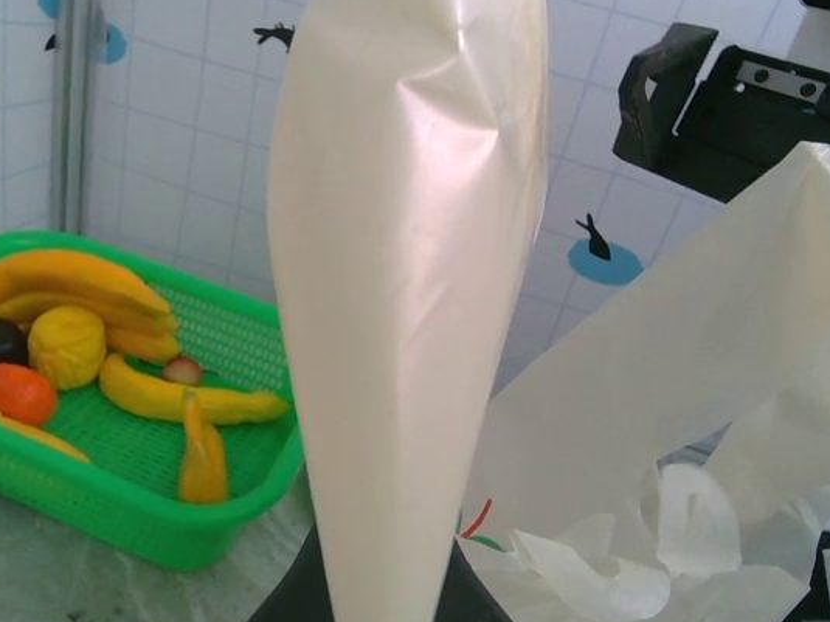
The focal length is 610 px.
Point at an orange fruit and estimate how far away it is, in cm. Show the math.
Location: (19, 393)
Opposite edges: (6, 414), (27, 368)
Apparent size = sqrt((27 - 6)^2 + (414 - 368)^2) = 51 px
Actual size: about 3.8 cm
Depth = focal length * actual size / apparent size = 610 * 3.8 / 51 = 45.5 cm
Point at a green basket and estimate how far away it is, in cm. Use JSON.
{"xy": [118, 498], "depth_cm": 35.8}
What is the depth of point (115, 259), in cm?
60.7
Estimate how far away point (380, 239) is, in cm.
6.9
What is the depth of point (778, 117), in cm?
26.2
